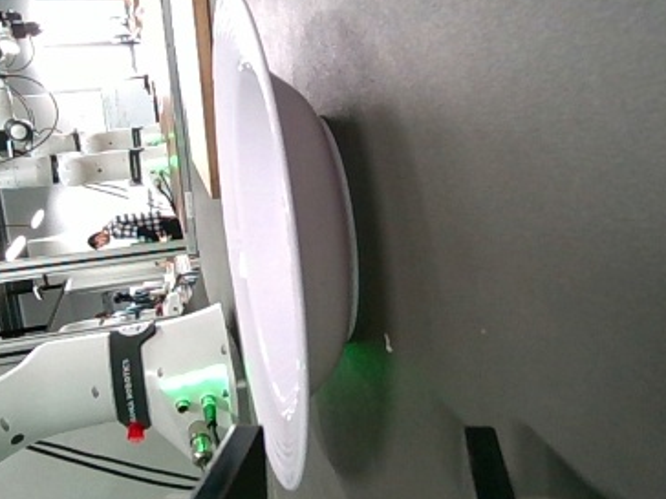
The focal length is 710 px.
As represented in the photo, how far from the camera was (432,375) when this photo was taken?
0.213 metres

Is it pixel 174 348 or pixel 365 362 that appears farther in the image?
pixel 174 348

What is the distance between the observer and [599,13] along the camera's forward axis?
11.4cm

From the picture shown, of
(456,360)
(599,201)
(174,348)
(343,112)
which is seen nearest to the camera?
(599,201)

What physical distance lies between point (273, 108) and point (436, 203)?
0.213 feet

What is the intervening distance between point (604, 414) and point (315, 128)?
0.559 feet

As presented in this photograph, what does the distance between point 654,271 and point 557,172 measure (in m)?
0.031

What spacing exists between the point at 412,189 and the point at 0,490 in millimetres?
956

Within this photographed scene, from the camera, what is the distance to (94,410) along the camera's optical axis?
2.708ft

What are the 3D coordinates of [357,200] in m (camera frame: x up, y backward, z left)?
(0.019, -0.267, -0.010)

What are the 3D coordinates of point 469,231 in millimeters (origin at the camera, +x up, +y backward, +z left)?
(5, -176, -34)

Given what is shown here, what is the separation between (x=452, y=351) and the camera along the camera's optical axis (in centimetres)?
19.5

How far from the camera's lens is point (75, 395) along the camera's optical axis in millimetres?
810

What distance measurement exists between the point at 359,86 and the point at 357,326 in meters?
0.099

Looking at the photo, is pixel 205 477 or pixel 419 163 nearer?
pixel 205 477

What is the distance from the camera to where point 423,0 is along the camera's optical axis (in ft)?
0.607

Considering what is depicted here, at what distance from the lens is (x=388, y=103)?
0.729 feet

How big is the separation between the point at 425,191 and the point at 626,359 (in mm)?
92

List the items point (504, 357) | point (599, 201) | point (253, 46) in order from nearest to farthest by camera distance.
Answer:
point (599, 201)
point (504, 357)
point (253, 46)

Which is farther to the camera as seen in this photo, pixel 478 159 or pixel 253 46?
pixel 253 46

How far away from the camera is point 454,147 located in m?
0.178

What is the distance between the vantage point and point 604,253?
122mm

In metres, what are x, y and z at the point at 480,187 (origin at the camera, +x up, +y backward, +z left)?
(0.015, -0.167, -0.035)
